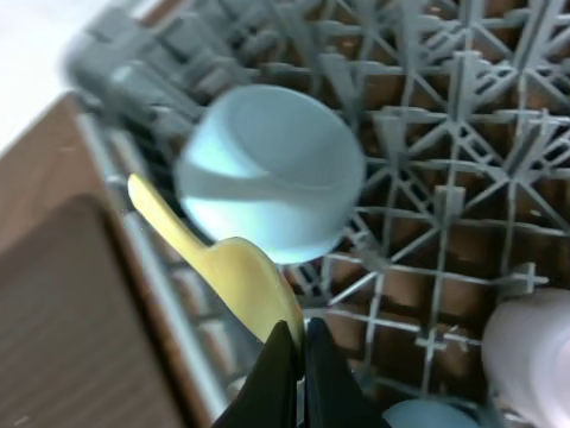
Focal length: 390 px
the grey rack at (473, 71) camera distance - 22 centimetres
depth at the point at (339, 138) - 24 centimetres
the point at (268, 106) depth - 23 centimetres
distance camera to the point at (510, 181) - 25 centimetres
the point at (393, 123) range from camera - 21 centimetres
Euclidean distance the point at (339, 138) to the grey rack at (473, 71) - 8 centimetres
